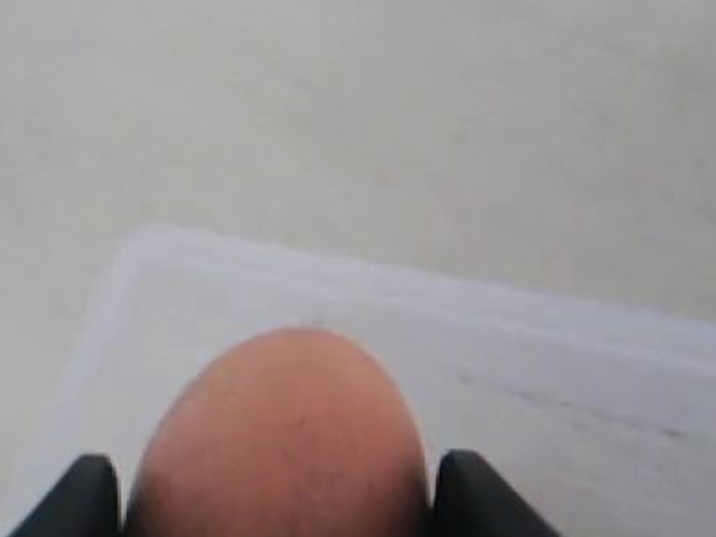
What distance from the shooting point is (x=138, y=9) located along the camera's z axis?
0.967 feet

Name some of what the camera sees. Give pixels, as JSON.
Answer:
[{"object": "clear box", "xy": [483, 339]}]

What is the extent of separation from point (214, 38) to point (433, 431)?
0.474 ft

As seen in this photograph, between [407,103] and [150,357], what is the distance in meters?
0.095

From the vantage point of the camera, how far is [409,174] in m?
0.218

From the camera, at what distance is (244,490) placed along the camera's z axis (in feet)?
0.331

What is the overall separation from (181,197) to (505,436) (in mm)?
119

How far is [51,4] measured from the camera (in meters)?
0.323

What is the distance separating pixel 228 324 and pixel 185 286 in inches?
0.81

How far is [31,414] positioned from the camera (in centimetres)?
25.0

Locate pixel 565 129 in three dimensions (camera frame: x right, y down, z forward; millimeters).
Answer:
(45, -31, 202)

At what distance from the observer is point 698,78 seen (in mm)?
191

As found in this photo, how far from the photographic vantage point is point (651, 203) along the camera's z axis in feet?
0.612

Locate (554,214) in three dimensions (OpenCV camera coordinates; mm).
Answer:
(42, -12, 196)

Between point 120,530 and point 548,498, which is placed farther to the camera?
point 548,498

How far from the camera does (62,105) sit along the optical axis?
0.974ft

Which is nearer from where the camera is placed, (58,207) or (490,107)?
(490,107)

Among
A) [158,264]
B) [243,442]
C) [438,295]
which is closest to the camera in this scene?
[243,442]
